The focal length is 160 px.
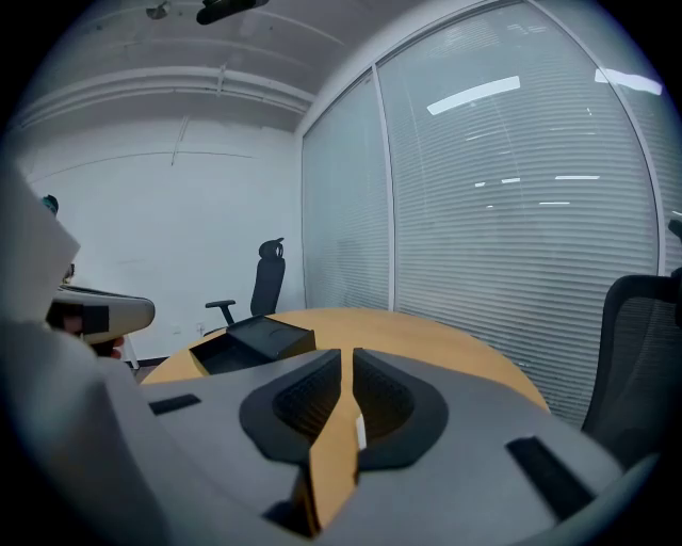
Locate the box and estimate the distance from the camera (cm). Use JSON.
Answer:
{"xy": [253, 342], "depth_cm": 36.5}

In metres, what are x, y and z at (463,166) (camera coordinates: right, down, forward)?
(0.458, -0.409, 0.478)

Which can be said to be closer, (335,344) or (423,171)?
(335,344)

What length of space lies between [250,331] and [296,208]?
1.477m

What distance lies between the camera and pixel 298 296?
5.538 feet

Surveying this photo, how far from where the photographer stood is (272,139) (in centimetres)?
152.3

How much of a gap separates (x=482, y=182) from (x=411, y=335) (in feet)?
2.021

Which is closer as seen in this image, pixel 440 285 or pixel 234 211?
pixel 440 285

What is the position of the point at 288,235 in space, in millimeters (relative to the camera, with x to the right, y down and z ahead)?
(-596, -384, 1609)

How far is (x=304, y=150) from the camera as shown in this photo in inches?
59.02

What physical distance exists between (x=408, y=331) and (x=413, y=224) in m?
0.460

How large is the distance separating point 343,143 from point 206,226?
4.745 feet

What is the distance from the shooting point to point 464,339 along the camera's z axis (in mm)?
454

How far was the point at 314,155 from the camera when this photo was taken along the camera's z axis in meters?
1.330

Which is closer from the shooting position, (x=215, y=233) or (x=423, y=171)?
(x=423, y=171)

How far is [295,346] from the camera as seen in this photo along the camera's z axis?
1.167 feet

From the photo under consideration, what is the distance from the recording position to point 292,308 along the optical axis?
5.436 feet

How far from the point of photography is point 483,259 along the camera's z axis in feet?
1.560
